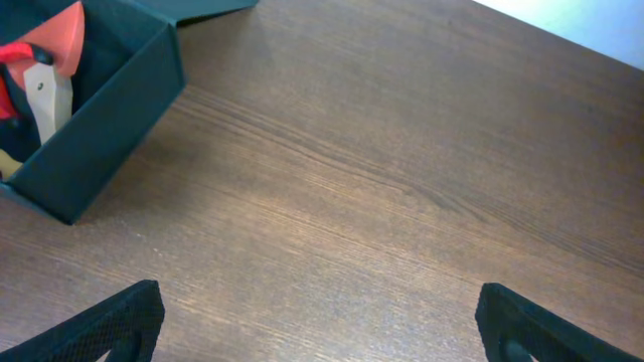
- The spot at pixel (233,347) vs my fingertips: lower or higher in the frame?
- Lower.
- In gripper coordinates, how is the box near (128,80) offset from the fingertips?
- Left: 15.9 cm, up: 3.5 cm, forward: 20.4 cm.
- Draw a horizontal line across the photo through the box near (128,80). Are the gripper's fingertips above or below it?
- Below.
